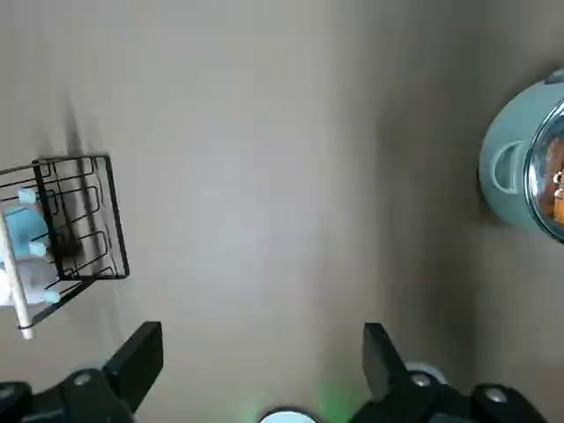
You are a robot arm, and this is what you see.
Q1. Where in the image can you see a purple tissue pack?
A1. Purple tissue pack not found

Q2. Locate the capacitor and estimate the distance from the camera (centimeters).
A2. Not found

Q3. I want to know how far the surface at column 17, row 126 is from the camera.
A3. Around 59.1 centimeters

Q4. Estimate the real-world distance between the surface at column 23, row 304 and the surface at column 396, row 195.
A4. Around 59.0 centimeters

